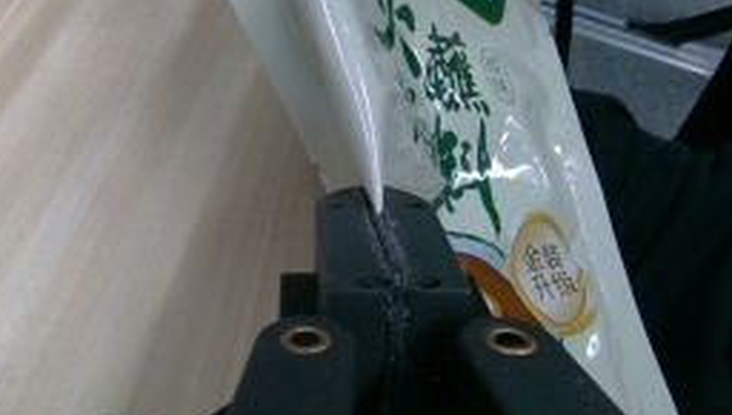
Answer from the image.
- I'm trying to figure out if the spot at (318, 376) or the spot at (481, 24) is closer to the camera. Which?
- the spot at (318, 376)
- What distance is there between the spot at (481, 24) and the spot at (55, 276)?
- 0.128 m
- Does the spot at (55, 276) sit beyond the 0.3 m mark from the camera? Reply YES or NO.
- NO
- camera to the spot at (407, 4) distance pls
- 0.136 m
